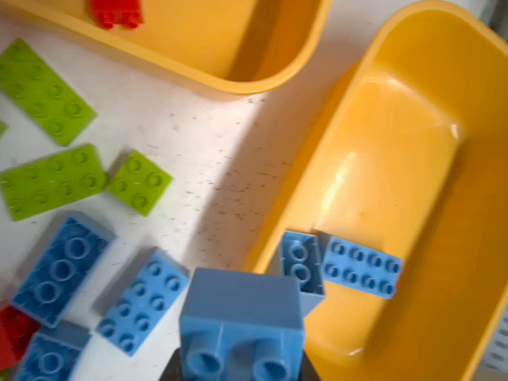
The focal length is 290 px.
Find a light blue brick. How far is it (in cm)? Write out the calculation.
Pixel: (240, 326)
Endpoints: (181, 362), (301, 362)
Span in the image = 301 - 181 = 120 px
Actual span: about 3.1 cm
Distance = focal length * actual span / span in the image = 290 * 3.1 / 120 = 7.5 cm
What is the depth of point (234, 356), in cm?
7.2
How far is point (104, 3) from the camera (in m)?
0.18
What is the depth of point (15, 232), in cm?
19.8
